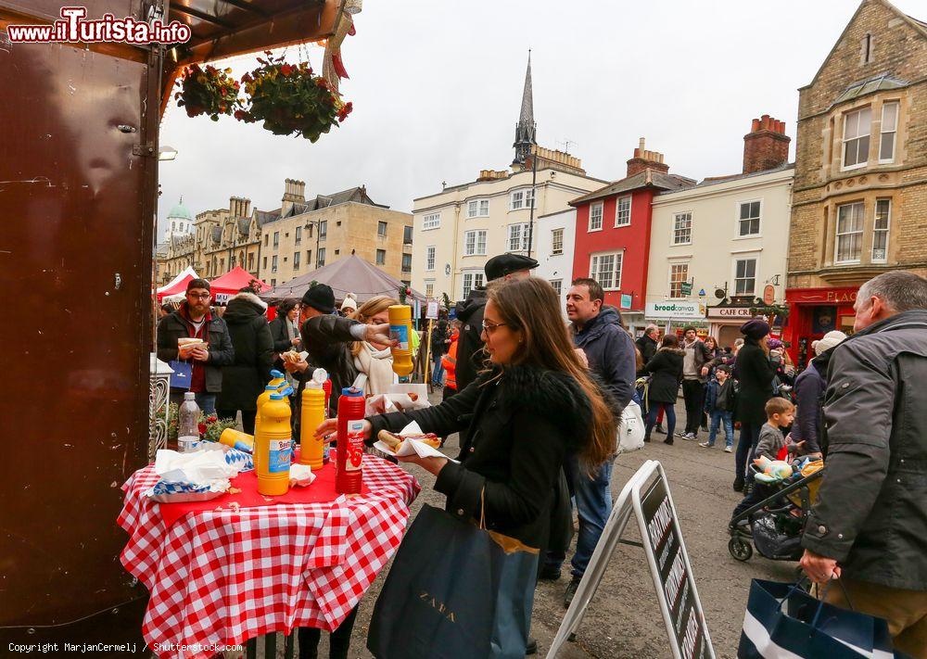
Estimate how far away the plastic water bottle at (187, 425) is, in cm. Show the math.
Edge pixels: (190, 391), (187, 450)
Actual span ≈ 35.0 cm
Apparent span = √((190 - 187)² + (450 - 391)²) = 59 px
Focal length ≈ 550 px
Distance from the camera = focal length × actual span / apparent span = 550 × 35.0 / 59 = 326.3 cm
